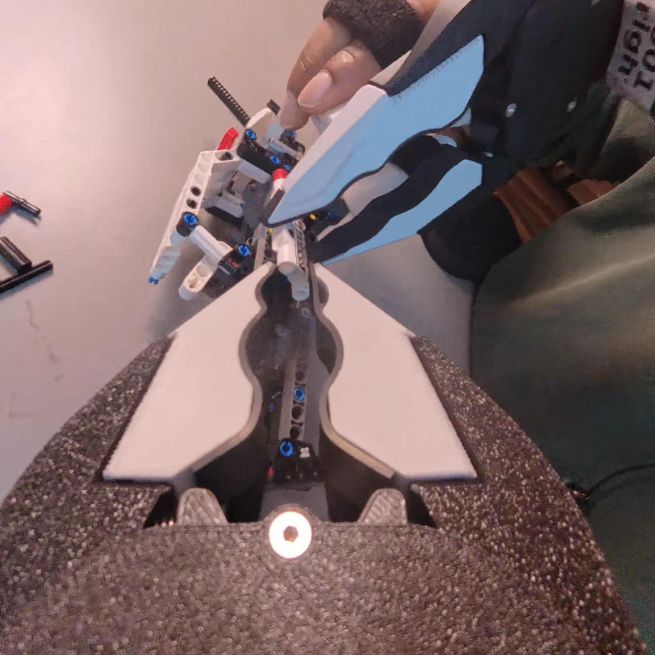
Where along the depth axis is the model seen at column 229, row 201, counting from the camera? A rough figure will do.
=> About 7 inches
The long black beam seen at column 292, row 402 or the table seen at column 65, row 29, farther from camera?
=> The table
Tell me how far into the scene point column 352, row 209 sits, measured from the camera. A rough figure will do.
=> About 7 inches
Need depth of point column 599, row 328 from the camera. A rough figure will do.
=> About 10 inches
